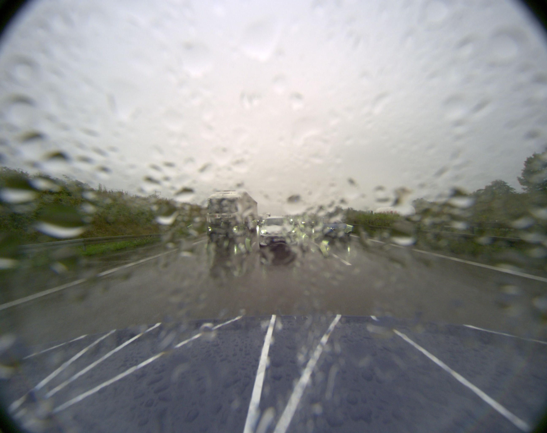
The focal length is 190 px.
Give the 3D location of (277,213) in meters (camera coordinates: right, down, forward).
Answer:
(0.15, -0.27, 9.12)

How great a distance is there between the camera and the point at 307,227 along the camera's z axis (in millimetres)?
28356

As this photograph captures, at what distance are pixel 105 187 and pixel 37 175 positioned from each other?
6797 mm

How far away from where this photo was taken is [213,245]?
39.5 feet

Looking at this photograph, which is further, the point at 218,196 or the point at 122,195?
the point at 122,195

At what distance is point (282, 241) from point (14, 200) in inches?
611

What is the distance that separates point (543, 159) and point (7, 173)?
7390cm

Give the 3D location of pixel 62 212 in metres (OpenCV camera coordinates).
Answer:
(-13.68, -0.41, 12.40)

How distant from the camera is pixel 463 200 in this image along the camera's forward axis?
129ft

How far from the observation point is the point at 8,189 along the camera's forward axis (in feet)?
32.8

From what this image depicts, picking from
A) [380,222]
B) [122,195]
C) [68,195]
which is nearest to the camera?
[380,222]

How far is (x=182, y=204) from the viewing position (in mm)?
35310

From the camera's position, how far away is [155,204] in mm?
26241

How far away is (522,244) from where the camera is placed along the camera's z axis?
18.3ft

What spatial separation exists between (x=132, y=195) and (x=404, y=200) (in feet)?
230

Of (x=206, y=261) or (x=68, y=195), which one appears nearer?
(x=206, y=261)

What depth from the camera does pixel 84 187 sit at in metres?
18.0

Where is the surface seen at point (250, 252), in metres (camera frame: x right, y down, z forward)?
(-1.17, 1.63, 9.28)

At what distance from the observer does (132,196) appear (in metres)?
24.4

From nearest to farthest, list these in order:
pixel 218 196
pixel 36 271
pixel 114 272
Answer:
pixel 114 272, pixel 36 271, pixel 218 196

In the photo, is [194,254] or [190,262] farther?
[194,254]

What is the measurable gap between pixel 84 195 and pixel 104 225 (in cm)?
530

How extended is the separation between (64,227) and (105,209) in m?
6.13
